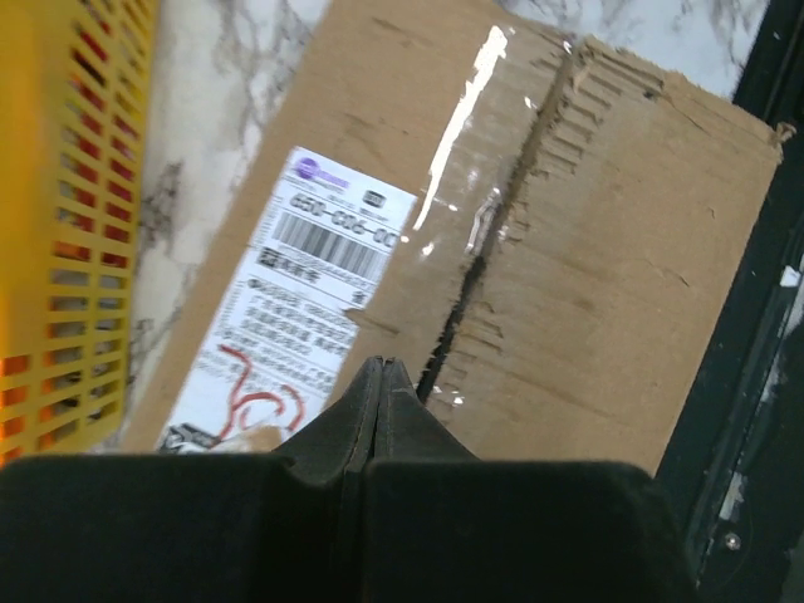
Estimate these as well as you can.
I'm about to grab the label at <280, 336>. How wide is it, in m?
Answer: approx. 0.050 m
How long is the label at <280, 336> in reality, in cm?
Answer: approx. 10.7 cm
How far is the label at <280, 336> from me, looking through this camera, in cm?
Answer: approx. 18.1 cm
